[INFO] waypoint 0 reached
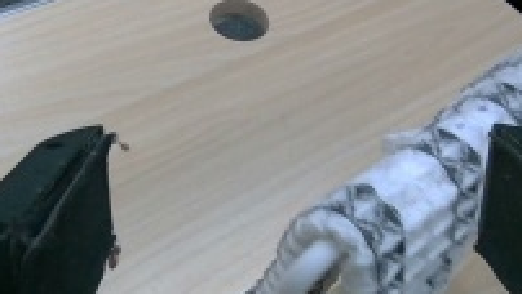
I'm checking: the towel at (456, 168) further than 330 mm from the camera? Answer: no
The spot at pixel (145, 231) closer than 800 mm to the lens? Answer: yes
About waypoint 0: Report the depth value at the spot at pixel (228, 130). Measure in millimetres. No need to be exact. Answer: 396
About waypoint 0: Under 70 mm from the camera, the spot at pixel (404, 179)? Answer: no
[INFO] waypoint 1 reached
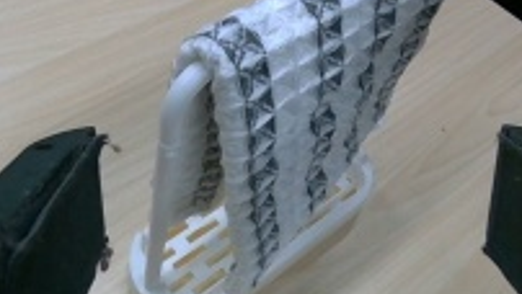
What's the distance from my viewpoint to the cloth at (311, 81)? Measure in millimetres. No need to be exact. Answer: 185
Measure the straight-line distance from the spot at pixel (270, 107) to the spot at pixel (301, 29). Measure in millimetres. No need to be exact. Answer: 26
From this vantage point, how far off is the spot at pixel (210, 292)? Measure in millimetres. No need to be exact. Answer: 305
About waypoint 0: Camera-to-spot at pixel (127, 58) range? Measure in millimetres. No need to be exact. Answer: 417
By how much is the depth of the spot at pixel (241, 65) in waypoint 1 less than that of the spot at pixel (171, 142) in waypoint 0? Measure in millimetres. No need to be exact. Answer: 223
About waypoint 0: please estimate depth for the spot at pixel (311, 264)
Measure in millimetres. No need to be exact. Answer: 148
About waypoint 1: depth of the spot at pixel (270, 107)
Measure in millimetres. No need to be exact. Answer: 173
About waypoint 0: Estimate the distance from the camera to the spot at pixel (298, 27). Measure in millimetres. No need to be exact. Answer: 464
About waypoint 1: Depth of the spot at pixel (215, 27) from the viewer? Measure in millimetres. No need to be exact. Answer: 164
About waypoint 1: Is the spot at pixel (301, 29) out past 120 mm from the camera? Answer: yes
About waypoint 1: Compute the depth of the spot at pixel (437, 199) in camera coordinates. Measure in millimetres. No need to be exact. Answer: 385
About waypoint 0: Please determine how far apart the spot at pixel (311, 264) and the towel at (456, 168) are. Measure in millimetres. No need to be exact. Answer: 51
